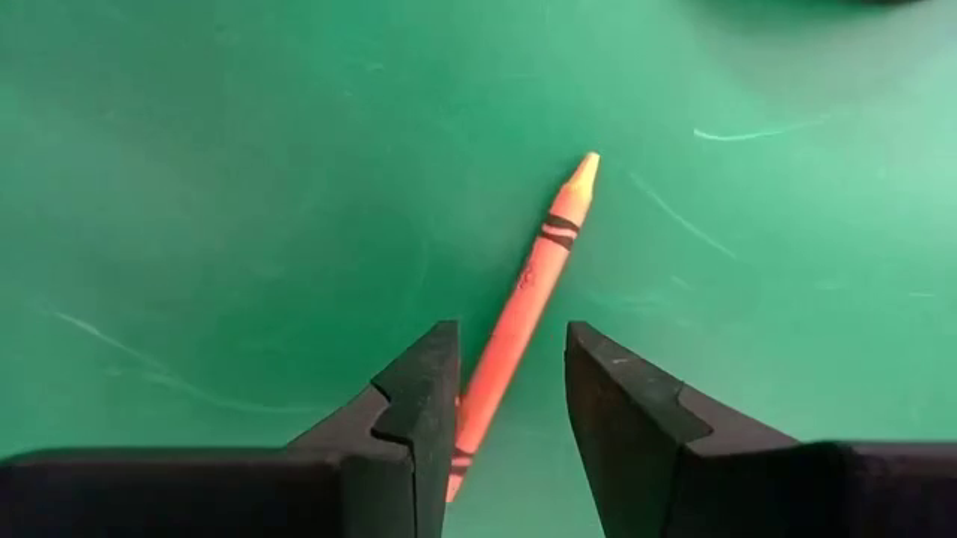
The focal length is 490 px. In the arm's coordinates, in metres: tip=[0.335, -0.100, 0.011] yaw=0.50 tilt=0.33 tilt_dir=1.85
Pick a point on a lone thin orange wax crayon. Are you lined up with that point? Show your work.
Lone thin orange wax crayon: pixel (524, 305)
Going straight down, the gripper lands at: (515, 338)
Error right in the image ≈ 0.002 m
Error up in the image ≈ 0.008 m
Image right, in the arm's axes = (cos(yaw), sin(yaw)) = (cos(0.50), sin(0.50)) = (0.878, 0.479)
Image up, in the arm's axes = (-sin(yaw), cos(yaw)) = (-0.479, 0.878)
Move = error right × image right + error up × image up = 0.002 × (0.878, 0.479) + 0.008 × (-0.479, 0.878) = (-0.002, 0.008) m
Goal = tip + move = (0.335, -0.100) + (-0.002, 0.008) = (0.333, -0.092) m
Length of the move = √((-0.002)² + 0.008²) = 0.008 m
Lined up (within 0.02 m)? 0.008 < 0.02, so yes
